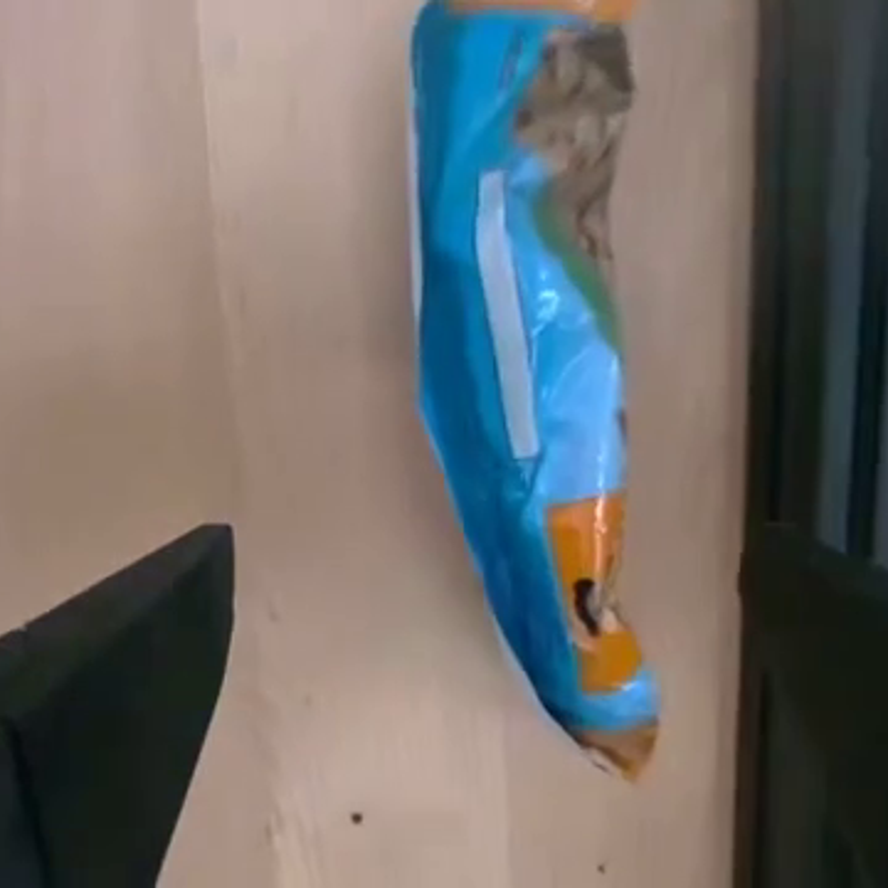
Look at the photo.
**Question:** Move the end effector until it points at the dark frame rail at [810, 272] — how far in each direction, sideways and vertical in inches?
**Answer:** 2.5 inches to the right, then 1.3 inches up

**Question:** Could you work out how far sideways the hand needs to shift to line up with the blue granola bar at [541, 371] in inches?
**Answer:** 0.4 inches to the right

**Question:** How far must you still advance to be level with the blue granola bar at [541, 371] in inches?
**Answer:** approximately 0.7 inches

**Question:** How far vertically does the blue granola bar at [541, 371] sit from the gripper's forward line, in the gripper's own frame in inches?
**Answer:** 0.9 inches up

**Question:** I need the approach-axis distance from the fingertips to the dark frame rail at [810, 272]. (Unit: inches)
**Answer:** approximately 1.9 inches

